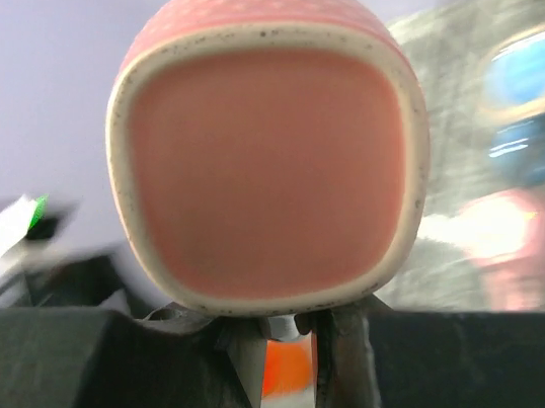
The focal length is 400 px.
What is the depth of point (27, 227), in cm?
35.2
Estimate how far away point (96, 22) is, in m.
0.769
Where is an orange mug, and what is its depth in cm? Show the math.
Location: (268, 135)
Endpoints: (108, 152), (428, 127)
Apparent size = √((428 − 108)² + (152 − 127)²) = 321 px
Real size ≈ 5.7 cm
Depth = focal length × real size / apparent size = 400 × 5.7 / 321 = 7.1 cm
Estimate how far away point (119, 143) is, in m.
0.068
